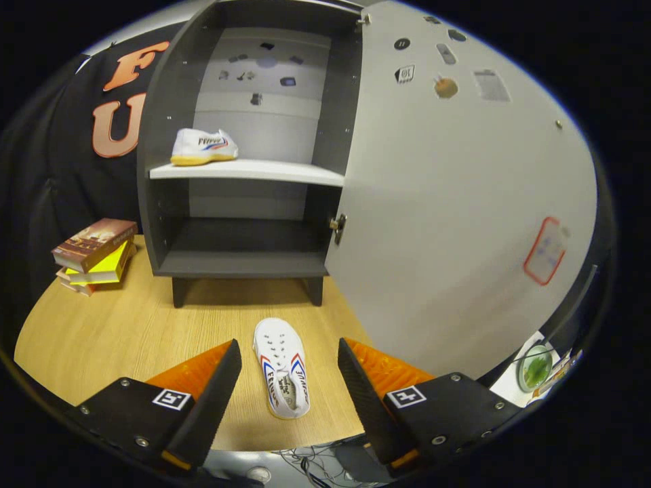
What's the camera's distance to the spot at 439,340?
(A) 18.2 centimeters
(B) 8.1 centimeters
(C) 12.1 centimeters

(A)

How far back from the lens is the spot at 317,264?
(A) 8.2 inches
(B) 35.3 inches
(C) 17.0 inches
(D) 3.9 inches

(C)

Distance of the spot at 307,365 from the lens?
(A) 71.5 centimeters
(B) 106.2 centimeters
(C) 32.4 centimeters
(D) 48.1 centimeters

(C)

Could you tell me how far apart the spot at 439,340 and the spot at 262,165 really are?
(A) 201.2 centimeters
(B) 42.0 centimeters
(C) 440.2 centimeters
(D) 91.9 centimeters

(B)

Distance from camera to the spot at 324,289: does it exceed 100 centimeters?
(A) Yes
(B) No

(B)

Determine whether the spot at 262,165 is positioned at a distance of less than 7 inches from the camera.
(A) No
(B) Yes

(A)

